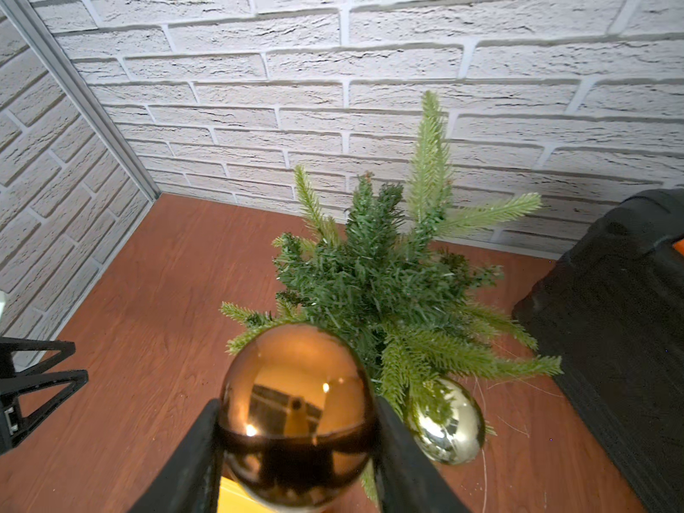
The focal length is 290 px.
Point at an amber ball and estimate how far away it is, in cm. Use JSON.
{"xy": [297, 415], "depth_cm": 7.2}
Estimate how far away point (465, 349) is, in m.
0.181
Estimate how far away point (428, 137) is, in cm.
22.9
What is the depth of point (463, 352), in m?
0.181
